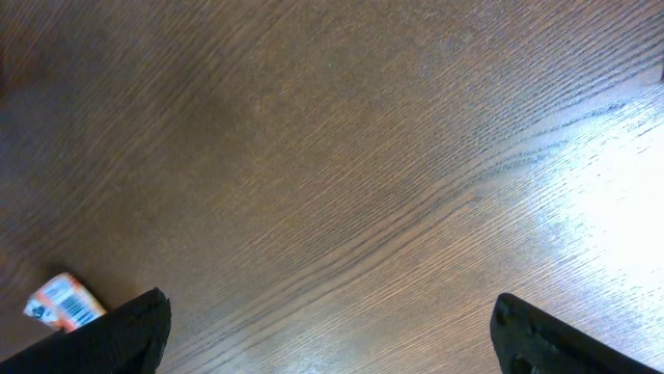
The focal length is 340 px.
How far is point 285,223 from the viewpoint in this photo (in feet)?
0.816

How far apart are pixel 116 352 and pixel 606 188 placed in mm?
266

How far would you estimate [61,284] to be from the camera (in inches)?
11.00

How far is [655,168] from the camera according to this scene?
205 millimetres

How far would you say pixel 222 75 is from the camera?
0.730ft

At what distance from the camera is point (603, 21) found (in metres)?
0.187

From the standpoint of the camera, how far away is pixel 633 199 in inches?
8.36

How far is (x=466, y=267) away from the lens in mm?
241

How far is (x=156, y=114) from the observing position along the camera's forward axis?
23.7cm

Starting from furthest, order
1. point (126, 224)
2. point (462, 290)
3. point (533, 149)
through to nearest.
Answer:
point (126, 224) → point (462, 290) → point (533, 149)

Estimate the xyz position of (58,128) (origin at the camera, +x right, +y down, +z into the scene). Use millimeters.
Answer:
(-203, -43, 250)

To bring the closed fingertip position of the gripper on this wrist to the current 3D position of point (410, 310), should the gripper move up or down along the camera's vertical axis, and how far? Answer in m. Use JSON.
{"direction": "down", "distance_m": 0.060}

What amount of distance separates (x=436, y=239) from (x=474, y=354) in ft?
0.345

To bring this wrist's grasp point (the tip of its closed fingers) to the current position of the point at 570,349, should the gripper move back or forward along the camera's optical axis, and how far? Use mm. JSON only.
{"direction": "back", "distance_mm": 29}

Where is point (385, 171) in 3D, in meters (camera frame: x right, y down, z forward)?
(0.038, -0.009, 0.228)

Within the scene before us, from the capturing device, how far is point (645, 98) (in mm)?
195

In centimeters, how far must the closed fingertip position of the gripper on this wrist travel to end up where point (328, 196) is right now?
14.6

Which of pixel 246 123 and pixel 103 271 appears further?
pixel 103 271

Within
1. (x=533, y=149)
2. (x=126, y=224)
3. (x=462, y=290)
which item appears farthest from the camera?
(x=126, y=224)

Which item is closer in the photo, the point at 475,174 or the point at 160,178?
the point at 475,174

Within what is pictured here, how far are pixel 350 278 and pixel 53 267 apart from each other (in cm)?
26.0

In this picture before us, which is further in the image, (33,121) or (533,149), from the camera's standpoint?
(33,121)

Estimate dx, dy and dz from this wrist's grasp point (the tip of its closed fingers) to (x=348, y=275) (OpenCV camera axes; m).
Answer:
(0.015, 0.033, 0.160)

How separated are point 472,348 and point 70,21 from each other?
0.374m

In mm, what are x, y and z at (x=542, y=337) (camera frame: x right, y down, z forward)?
(47, 33, 73)

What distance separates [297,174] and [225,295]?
4.83 inches
